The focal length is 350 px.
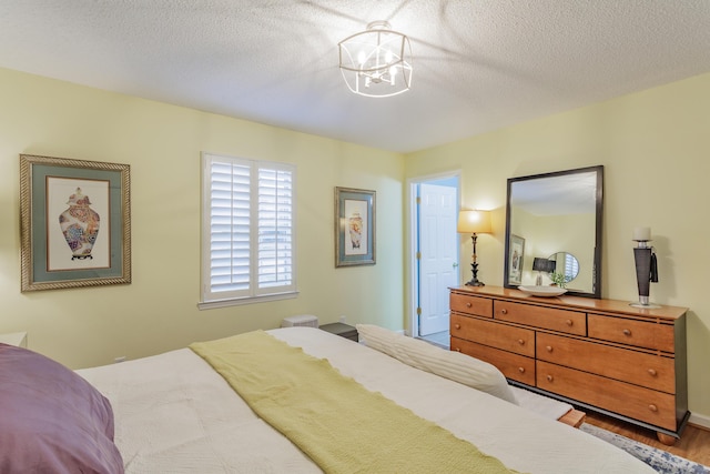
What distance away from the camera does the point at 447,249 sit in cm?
516

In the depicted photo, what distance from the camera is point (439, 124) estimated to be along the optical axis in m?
3.61

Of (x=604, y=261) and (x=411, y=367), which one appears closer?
(x=411, y=367)

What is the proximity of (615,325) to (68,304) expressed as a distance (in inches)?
159

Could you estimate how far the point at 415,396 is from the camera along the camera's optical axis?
1508mm

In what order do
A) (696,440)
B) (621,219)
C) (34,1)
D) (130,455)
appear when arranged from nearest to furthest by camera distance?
(130,455) → (34,1) → (696,440) → (621,219)

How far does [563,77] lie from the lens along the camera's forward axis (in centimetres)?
255

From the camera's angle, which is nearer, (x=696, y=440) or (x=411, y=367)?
(x=411, y=367)

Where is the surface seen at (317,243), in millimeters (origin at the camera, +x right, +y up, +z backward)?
(-429, -77, -4039)

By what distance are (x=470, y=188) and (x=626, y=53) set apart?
1.97 metres

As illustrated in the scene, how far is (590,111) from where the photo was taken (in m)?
3.10

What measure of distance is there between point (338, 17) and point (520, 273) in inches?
113

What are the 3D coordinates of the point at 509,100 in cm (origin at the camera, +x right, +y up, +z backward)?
(133, 117, -300)

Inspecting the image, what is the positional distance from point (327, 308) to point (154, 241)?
6.40ft

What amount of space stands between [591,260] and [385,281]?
7.73 feet

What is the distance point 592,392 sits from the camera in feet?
8.56

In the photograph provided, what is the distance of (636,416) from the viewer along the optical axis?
2.41m

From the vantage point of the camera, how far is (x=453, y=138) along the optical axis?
13.5 feet

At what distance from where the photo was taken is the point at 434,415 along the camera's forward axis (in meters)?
1.35

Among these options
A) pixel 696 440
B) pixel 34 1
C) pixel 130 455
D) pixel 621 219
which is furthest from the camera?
pixel 621 219

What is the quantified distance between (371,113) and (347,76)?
783 mm

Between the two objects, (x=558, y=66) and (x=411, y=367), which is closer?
(x=411, y=367)

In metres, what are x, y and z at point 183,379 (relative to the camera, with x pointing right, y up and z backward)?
(-0.84, -0.70, -1.72)
